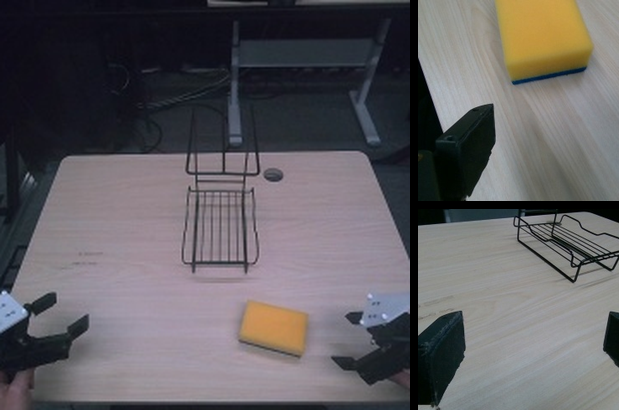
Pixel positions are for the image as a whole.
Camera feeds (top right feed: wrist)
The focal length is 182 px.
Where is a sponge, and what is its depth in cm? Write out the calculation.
Position in the image: (541, 35)
Edge pixels: (502, 42), (586, 29)
Size in pixels = sqrt((586 - 502)^2 + (42 - 29)^2) = 85 px
Real size ≈ 6.8 cm
Depth = focal length * real size / size in pixels = 182 * 6.8 / 85 = 14.6 cm
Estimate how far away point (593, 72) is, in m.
0.168
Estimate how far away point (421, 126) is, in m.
0.235
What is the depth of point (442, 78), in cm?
16.7
